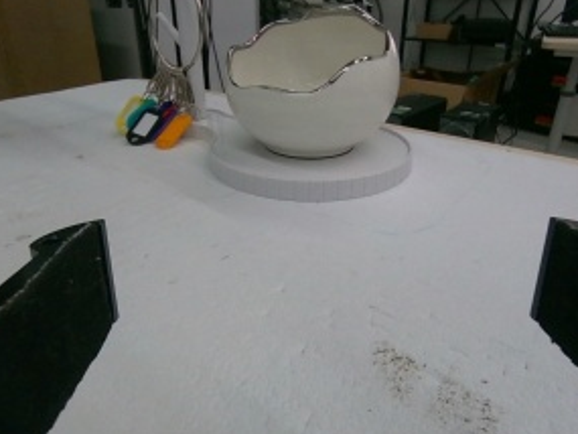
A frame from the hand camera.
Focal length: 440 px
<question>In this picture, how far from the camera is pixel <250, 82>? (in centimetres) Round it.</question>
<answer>35 cm.</answer>
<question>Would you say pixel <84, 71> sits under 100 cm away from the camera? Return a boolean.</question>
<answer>False</answer>
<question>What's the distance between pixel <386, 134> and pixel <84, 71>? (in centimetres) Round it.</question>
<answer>218 cm.</answer>
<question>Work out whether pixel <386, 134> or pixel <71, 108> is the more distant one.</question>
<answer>Pixel <71, 108>.</answer>
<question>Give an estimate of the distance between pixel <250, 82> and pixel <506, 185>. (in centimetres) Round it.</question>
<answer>21 cm.</answer>
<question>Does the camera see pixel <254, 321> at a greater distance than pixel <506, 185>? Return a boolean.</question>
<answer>False</answer>
